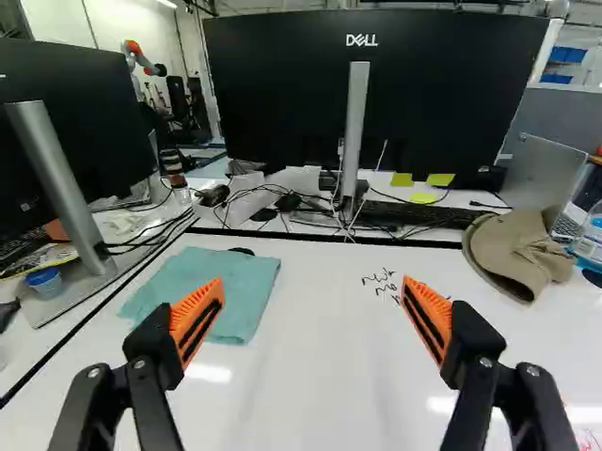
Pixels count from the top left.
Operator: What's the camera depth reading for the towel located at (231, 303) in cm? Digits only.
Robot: 39.8
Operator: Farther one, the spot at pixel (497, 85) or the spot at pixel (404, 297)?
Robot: spot at pixel (497, 85)
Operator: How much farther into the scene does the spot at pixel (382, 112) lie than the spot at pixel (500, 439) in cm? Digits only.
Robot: 31.8
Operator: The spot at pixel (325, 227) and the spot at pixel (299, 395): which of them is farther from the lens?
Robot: spot at pixel (325, 227)
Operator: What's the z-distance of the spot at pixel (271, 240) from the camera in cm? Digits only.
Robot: 59.9
